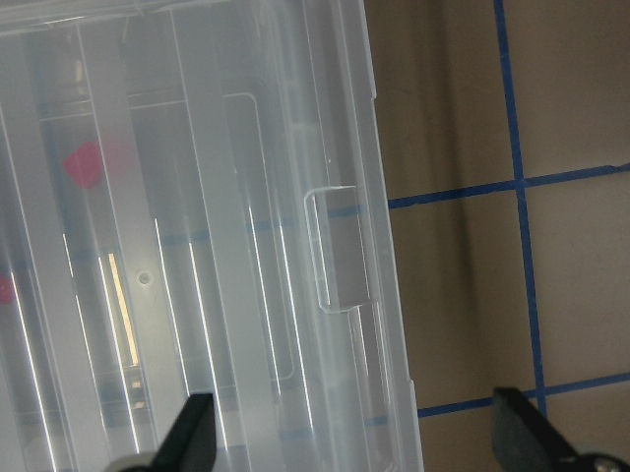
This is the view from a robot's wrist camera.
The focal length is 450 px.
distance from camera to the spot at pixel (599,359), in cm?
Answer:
51.8
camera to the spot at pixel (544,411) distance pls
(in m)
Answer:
0.523
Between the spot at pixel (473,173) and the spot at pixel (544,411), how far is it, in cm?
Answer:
28.8
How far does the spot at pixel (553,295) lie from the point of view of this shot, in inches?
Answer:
20.0
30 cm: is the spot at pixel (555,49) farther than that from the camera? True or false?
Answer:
True.
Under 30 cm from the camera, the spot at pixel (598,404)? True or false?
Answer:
False.
